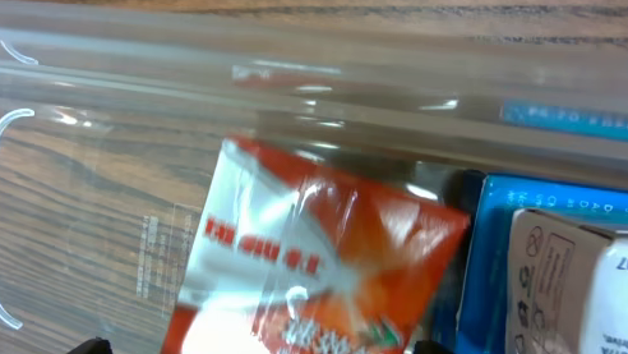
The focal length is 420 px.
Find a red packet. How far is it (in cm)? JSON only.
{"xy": [323, 252], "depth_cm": 11.2}
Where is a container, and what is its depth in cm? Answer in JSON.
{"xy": [45, 113], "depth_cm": 17.6}
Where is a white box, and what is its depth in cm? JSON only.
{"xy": [586, 323], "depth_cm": 6.7}
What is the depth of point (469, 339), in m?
0.106
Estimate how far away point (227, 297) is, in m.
0.119
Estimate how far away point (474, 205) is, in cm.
10.7
